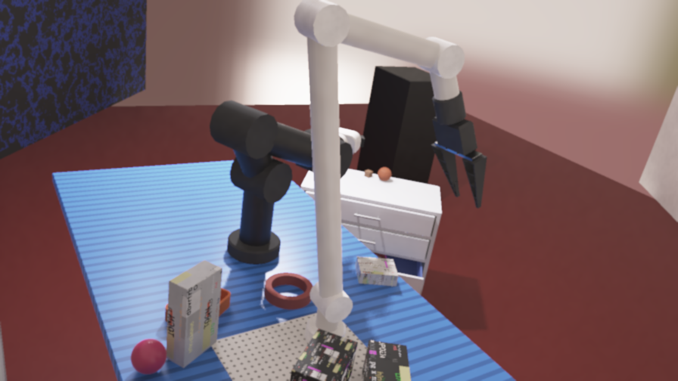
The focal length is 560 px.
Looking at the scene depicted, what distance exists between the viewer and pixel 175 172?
167.3cm

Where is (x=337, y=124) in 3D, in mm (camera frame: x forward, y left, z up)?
(857, 2, 102)

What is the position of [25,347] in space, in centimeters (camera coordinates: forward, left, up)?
(221.4, 124.3, -62.2)

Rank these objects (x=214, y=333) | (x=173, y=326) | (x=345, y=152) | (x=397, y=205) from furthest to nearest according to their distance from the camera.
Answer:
(x=397, y=205) > (x=345, y=152) > (x=214, y=333) > (x=173, y=326)

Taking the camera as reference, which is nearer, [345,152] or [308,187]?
[345,152]

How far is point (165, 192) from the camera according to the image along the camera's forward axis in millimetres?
1545

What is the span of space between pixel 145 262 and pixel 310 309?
380 mm

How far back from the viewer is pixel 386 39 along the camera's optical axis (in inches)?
33.25

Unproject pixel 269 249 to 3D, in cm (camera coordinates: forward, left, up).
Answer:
(128.6, 15.9, -13.5)

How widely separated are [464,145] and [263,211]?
48.5 centimetres

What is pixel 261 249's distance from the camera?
128.0 centimetres

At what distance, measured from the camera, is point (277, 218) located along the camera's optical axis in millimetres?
1507

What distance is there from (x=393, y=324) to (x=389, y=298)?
0.094 m

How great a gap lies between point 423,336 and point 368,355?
0.727ft

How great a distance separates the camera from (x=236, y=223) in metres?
1.446

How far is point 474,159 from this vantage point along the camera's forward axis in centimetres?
100.2

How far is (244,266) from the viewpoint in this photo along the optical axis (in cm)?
126.8

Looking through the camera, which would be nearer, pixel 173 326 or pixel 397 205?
pixel 173 326

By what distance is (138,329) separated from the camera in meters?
1.023

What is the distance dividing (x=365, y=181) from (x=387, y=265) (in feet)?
4.525

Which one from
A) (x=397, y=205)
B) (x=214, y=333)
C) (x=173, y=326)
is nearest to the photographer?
(x=173, y=326)

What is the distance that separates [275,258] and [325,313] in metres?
0.337
